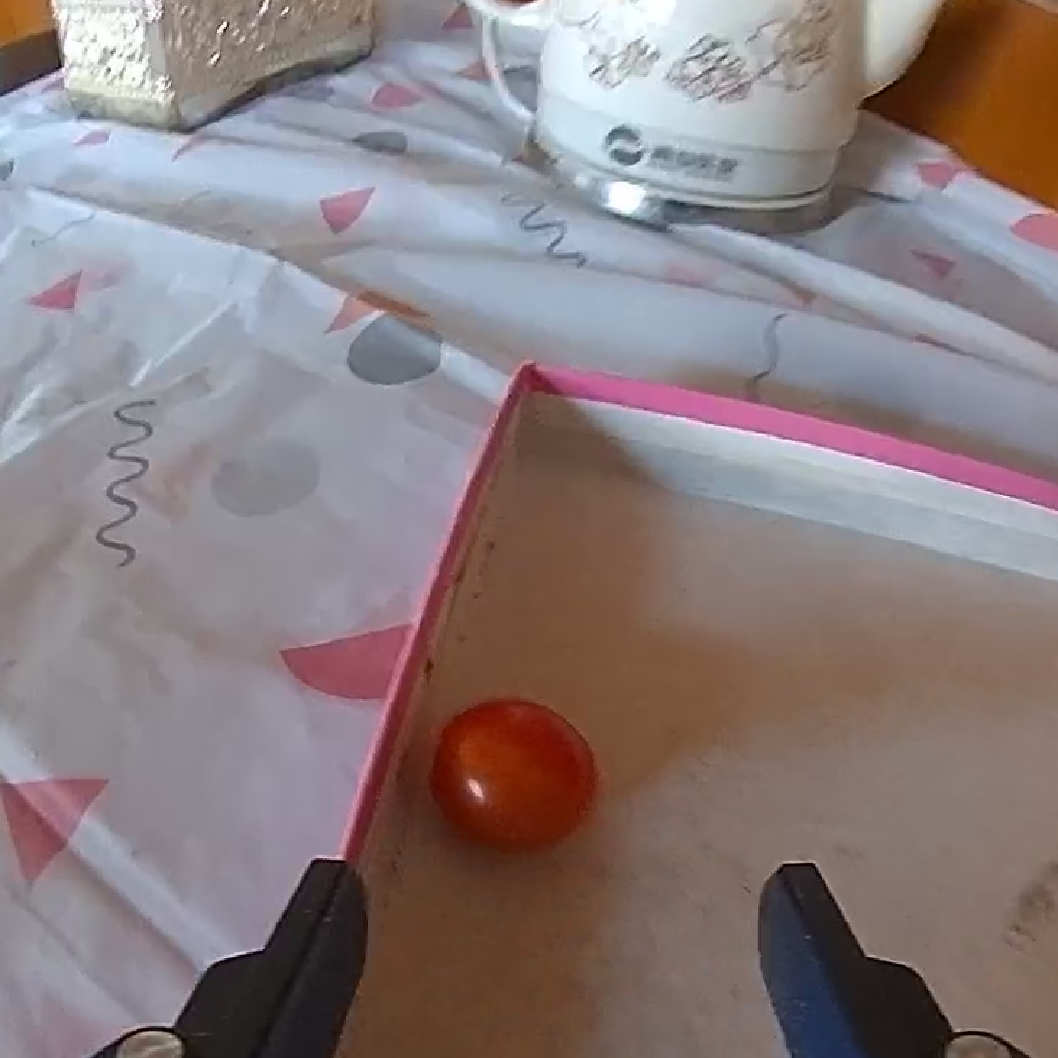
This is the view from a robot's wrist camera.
From the camera's view, to reach the white kettle, which way must the tomato near (513, 776) travel horizontally?
A. left
B. right
Answer: B
In the image, is the white kettle down or up with respect to the tomato near (513, 776)?
A. up
B. down
Answer: A
Is the tomato near (513, 776) too wide to fit in the gripper, which opens to 0.02m?
A. Yes
B. No
Answer: A
In this wrist-camera image, is the tomato near (513, 776) farther from the camera than the white kettle or closer to it?
A. farther
B. closer
Answer: B
